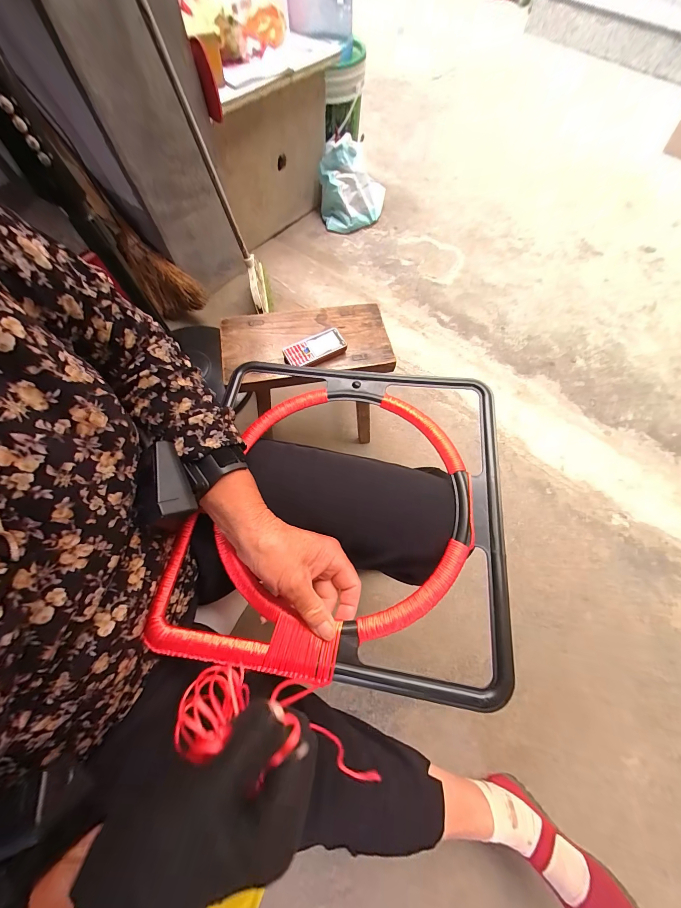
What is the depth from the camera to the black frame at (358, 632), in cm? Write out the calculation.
Edge pixels: (145, 627), (512, 627)
True size across the view ~ 38.5 cm
Size in the image = 512 - 145 = 367 px
Focal length ~ 300 px
Distance from the camera = focal length * true size / size in the image = 300 * 38.5 / 367 = 31.5 cm
